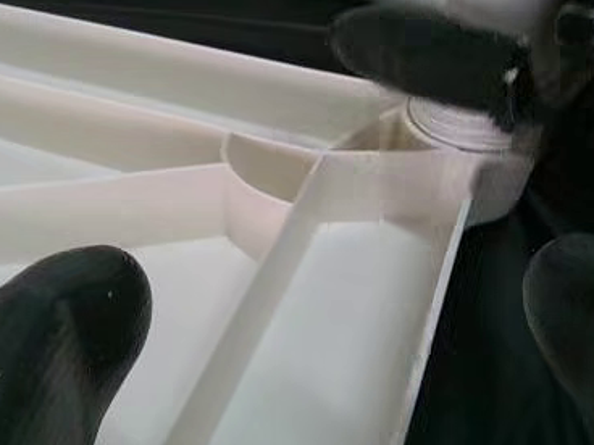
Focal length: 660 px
Could you check which is nearer to the camera, the spot at <44, 121> or the corner socket at <464, 136>? Tell me briefly.
The corner socket at <464, 136>.

Does the spot at <478, 189> fall at a range of less than 0.3 m from the camera? Write 1 for yes and 0 for no.
1

the spot at <31, 200> vs the spot at <435, 187>, which is further away
Tell me briefly.
The spot at <435, 187> lies farther out.

Checking: how far is the spot at <108, 270> from my camera right now? Tell me briefly.
That's 0.087 m.

Camera distance of the spot at <320, 318>? Tell me briefly.
0.186 m.

I'd like the distance from the camera to the spot at <496, 139>. Tell me briefly.
Roughly 0.199 m.

